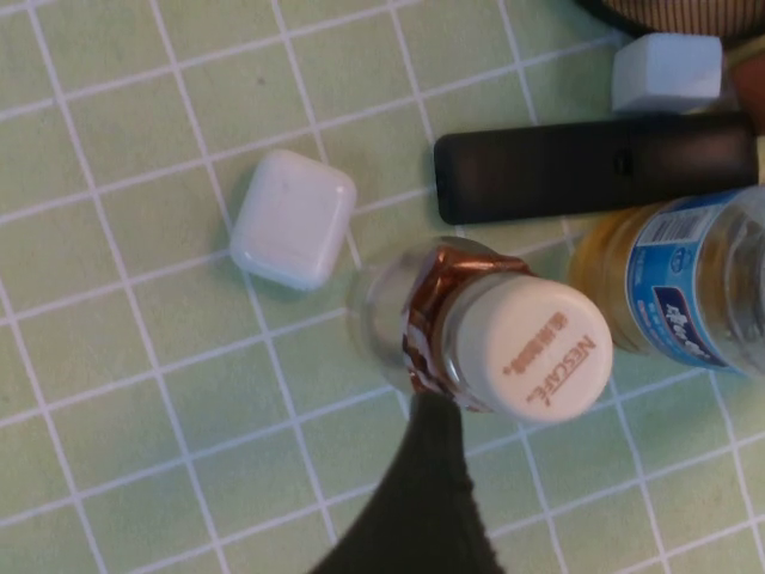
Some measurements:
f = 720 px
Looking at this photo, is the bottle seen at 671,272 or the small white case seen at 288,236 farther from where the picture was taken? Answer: The small white case.
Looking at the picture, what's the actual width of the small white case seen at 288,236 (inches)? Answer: Approx. 1.7 inches.
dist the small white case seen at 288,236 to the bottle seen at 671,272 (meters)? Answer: Approx. 0.143 meters.
